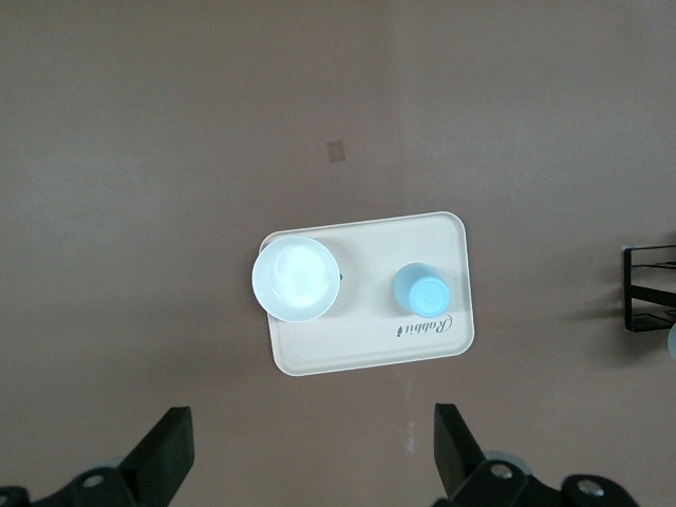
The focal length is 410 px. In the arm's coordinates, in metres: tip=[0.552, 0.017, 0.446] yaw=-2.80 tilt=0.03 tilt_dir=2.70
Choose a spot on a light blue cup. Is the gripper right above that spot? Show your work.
Light blue cup: at (420, 290)
Spot straight below the gripper: (329, 271)
Gap right in the image ≈ 0.119 m
Gap up in the image ≈ -0.021 m
Image right, in the arm's axes = (cos(yaw), sin(yaw)) = (cos(-2.80), sin(-2.80)) = (-0.942, -0.335)
Image up, in the arm's axes = (-sin(yaw), cos(yaw)) = (0.335, -0.942)
Move = gap right × image right + gap up × image up = 0.119 × (-0.942, -0.335) + (-0.021) × (0.335, -0.942) = (-0.119, -0.020) m
New position = tip + move = (0.552, 0.017) + (-0.119, -0.020) = (0.433, -0.003) m
Distance to move = √((-0.119)² + (-0.020)²) = 0.121 m
Lined up (within 0.02 m)? 0.121 ≥ 0.02, so no
